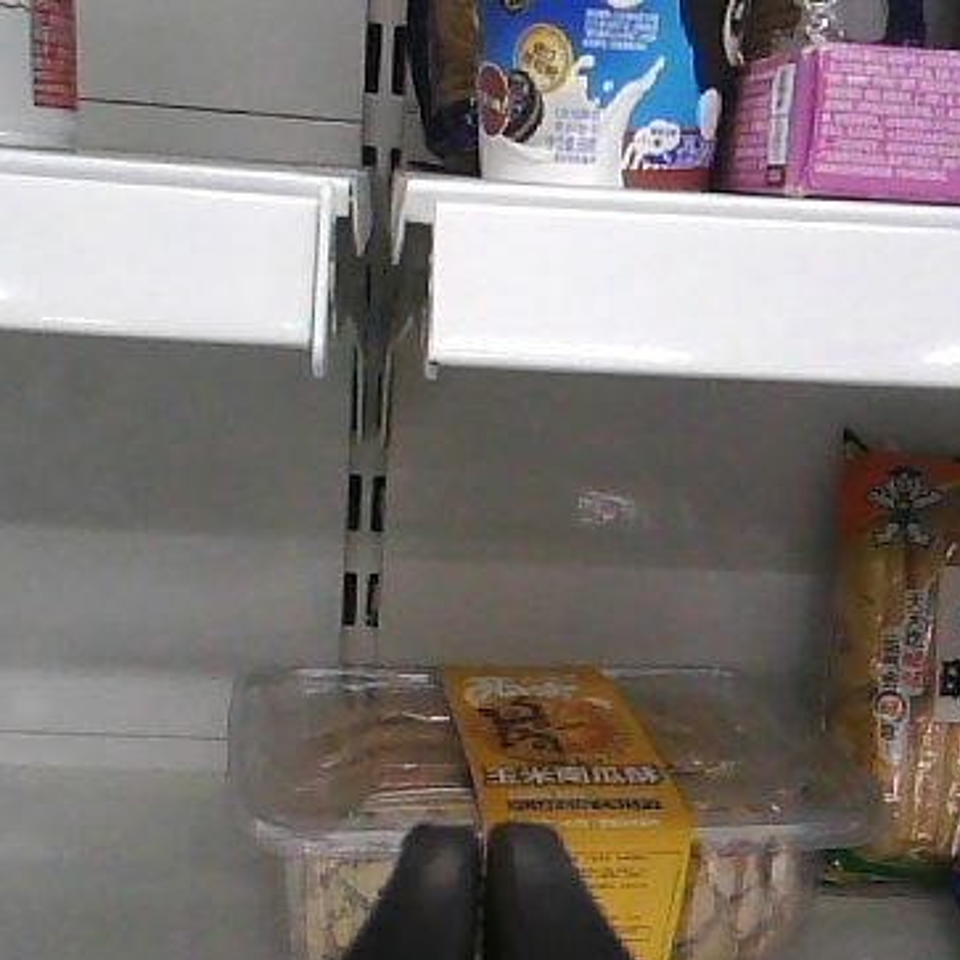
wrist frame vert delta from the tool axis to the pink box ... Up 6.5 centimetres.
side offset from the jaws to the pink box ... Right 8.6 centimetres.
